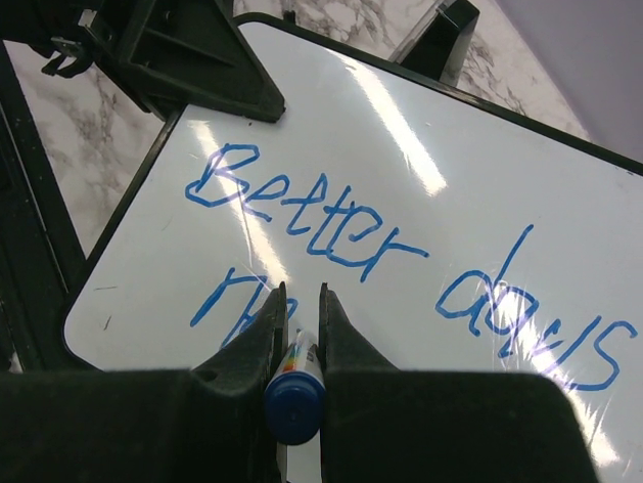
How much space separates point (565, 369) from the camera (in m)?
0.185

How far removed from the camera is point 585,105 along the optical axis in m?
0.595

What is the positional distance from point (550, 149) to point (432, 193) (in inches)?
2.53

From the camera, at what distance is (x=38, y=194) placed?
0.490m

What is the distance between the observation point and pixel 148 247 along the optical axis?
0.671 feet

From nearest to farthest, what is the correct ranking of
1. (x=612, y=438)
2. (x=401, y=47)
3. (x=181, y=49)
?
(x=612, y=438)
(x=181, y=49)
(x=401, y=47)

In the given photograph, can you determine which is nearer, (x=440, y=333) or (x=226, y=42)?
(x=440, y=333)

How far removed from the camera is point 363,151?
8.09 inches

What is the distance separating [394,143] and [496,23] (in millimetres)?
585

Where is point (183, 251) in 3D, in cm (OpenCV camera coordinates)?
(-7.0, 0.5, 20.3)

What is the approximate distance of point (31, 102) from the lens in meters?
0.519

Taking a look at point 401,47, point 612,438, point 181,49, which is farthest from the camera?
point 401,47

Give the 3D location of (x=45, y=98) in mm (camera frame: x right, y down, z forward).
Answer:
(-362, -187, 523)

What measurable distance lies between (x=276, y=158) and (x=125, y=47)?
92 millimetres

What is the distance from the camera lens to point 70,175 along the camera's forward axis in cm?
49.7

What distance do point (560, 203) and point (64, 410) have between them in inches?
8.63

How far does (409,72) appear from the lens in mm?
209

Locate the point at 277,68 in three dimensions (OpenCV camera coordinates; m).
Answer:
(-0.024, -0.093, 0.215)

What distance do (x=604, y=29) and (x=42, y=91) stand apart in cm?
75.0

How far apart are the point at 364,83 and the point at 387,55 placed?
44.3 centimetres

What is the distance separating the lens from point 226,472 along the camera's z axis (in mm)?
48

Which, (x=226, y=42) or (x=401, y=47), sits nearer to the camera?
(x=226, y=42)
